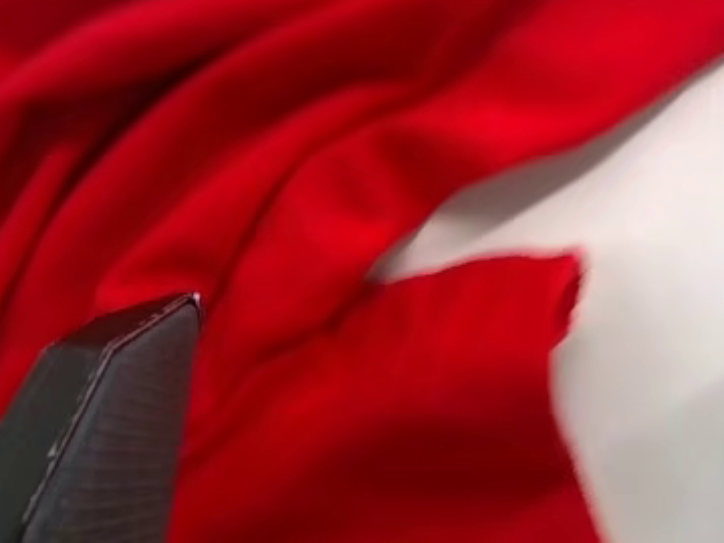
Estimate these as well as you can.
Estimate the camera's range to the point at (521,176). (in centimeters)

14

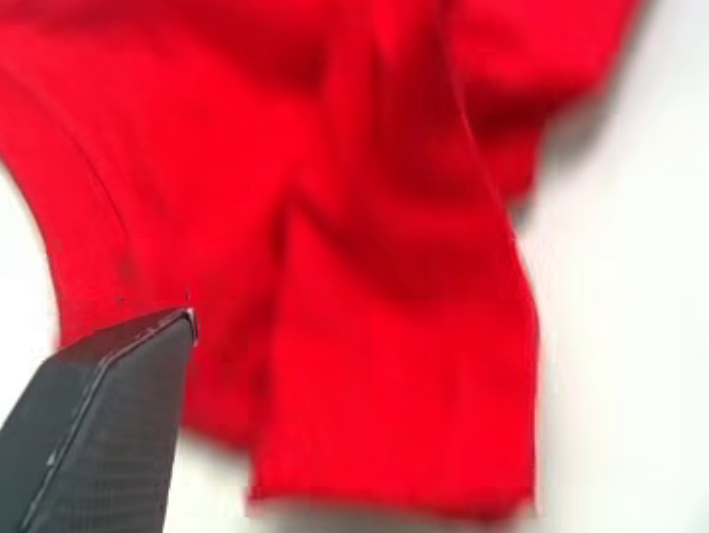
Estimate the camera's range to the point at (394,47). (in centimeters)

15

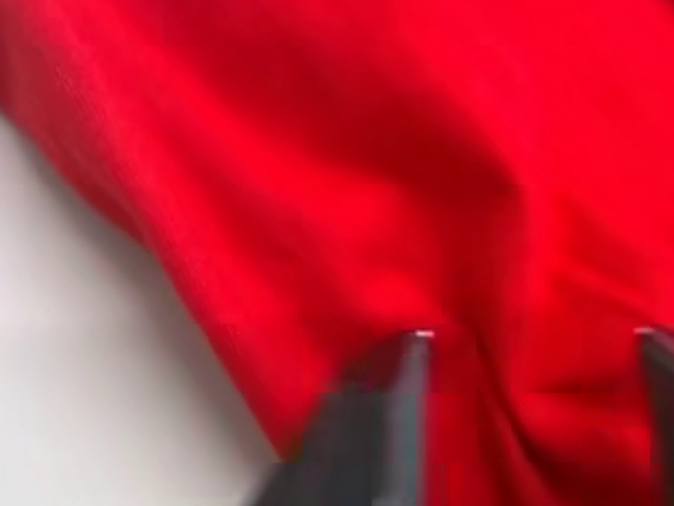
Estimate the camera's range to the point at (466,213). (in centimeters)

11

